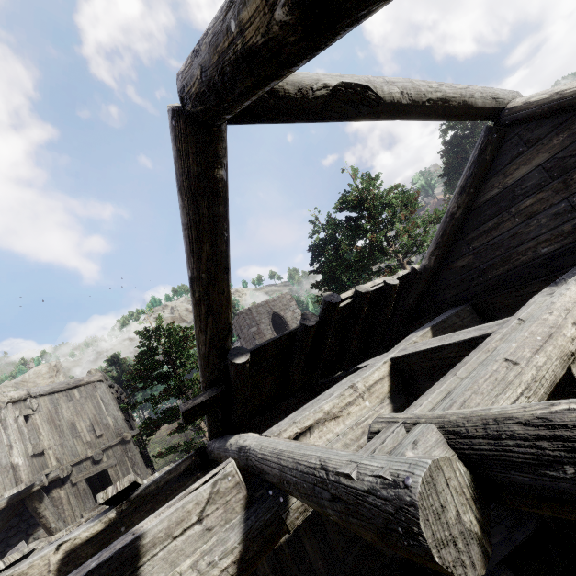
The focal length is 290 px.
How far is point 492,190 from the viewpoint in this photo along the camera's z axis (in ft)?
16.0

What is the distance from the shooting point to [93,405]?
37.6 feet

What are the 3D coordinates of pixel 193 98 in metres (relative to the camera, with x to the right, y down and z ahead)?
(-0.67, -1.33, 2.08)

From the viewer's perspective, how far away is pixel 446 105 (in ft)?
12.5

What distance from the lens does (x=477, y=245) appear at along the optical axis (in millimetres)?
5253

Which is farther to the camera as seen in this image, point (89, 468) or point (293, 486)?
point (89, 468)

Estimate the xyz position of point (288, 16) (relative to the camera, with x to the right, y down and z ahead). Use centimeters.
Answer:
(0, -112, 122)

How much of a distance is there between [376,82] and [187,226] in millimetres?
2600

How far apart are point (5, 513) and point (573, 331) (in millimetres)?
12879

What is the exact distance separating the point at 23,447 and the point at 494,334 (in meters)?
12.1

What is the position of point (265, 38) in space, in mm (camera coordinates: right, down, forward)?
(-102, -1152, 1359)

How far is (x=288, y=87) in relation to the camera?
274cm

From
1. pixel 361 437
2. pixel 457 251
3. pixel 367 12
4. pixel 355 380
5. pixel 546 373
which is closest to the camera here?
pixel 367 12

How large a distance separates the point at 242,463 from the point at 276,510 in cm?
74

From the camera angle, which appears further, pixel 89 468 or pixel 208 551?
pixel 89 468

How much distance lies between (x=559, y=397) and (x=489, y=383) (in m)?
1.38

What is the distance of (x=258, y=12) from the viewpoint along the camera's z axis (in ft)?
4.28

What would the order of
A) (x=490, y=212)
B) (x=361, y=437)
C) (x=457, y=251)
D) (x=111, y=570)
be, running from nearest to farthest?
(x=111, y=570), (x=361, y=437), (x=490, y=212), (x=457, y=251)

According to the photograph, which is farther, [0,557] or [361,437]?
[0,557]

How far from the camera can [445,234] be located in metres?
5.51

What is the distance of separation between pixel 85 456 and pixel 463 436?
13.5 m

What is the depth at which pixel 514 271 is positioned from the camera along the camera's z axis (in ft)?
15.9

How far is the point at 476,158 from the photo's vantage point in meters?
4.82
